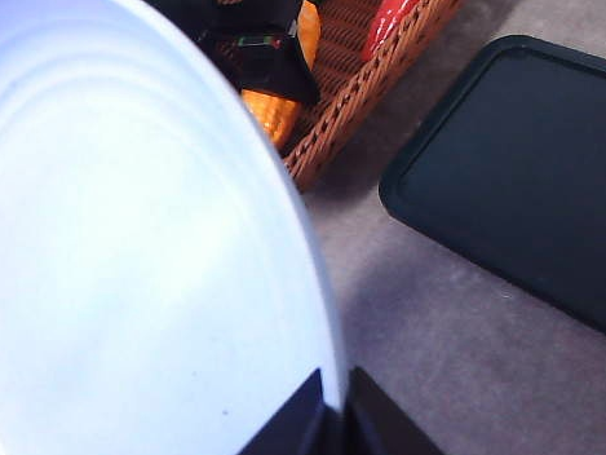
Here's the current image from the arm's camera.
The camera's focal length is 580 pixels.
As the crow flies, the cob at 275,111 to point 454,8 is 16.8 centimetres.
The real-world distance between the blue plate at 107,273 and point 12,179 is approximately 4.9 centimetres.
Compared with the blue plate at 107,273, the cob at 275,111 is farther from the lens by 22.0 centimetres.
